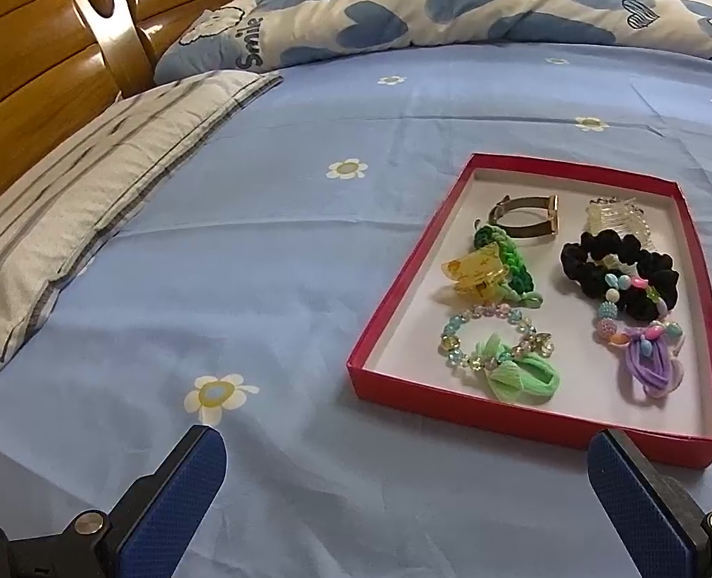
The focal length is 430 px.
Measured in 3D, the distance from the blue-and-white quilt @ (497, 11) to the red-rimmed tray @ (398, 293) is 794 mm.
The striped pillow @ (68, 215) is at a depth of 447 mm.
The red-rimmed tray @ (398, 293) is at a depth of 284 mm.
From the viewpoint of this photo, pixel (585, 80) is 596 mm away.
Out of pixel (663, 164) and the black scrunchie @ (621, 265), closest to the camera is the black scrunchie @ (621, 265).
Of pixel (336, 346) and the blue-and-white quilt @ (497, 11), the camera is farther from the blue-and-white quilt @ (497, 11).
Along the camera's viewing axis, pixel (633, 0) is 665 mm out.
